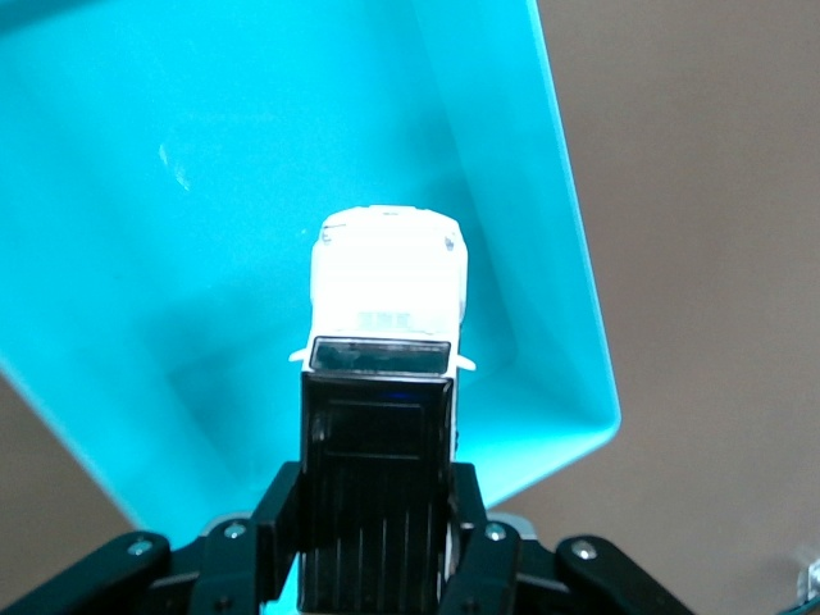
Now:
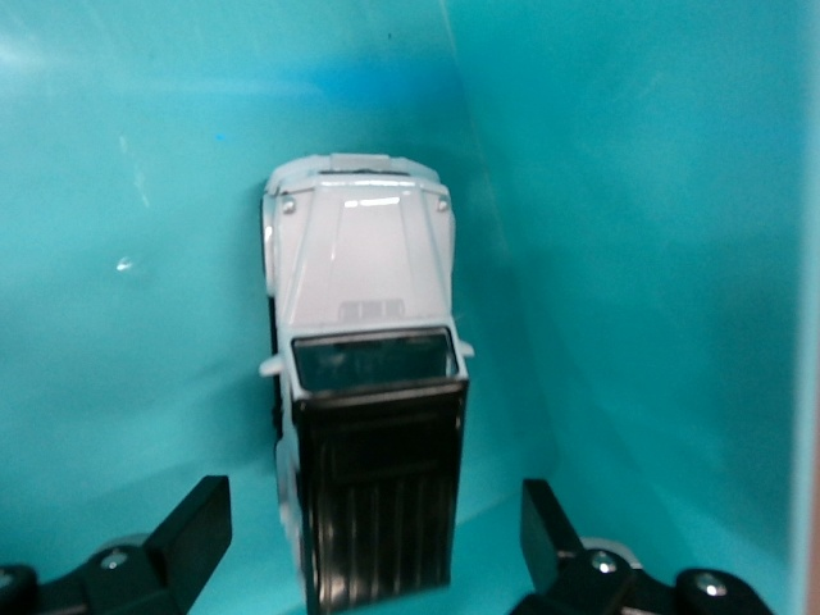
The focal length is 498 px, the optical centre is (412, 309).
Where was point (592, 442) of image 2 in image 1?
[531, 324]
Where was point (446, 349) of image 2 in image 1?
moved
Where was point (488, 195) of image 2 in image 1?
[471, 195]
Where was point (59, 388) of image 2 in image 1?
[265, 294]
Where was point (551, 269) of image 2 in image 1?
[503, 230]
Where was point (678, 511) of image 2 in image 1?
[567, 343]
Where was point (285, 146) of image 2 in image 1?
[373, 174]
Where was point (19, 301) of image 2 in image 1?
[253, 249]
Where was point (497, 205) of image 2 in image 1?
[476, 200]
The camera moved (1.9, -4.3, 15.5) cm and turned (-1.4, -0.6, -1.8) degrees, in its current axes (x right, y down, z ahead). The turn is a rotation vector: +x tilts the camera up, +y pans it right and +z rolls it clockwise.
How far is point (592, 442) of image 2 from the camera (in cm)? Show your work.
Same point in image 1: (531, 324)
Lens distortion: small
Without the rotation = (531, 324) rotated by (1.4, 0.6, 1.8) degrees = (536, 316)
Parallax in y = 316 - 442 = -126 px
Pixels from centre = 316 - 309 = 7 px
Depth = (focal length * move down - pixels from centre * move ahead) / parallax = (498 * (-4.3) - 7 * 15.5) / (-126) = (-2141.4 - 108.5) / (-126) = -2249.9 / (-126) = 17.9 cm
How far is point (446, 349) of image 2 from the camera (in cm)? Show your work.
Same point in image 1: it moved, so can't triangulate
Depth: about 12.5 cm
